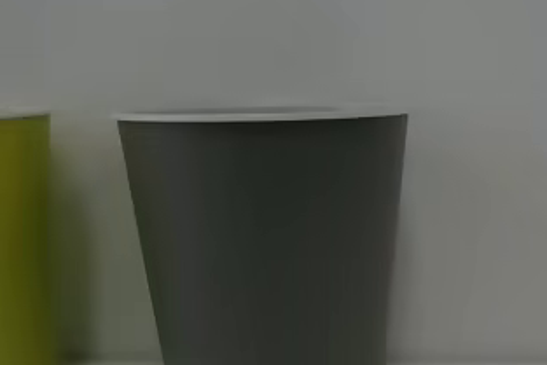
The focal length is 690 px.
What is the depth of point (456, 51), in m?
0.548
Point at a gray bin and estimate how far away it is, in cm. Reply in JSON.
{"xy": [266, 287], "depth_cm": 41.5}
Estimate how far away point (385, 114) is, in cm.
41.1
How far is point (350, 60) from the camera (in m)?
0.553
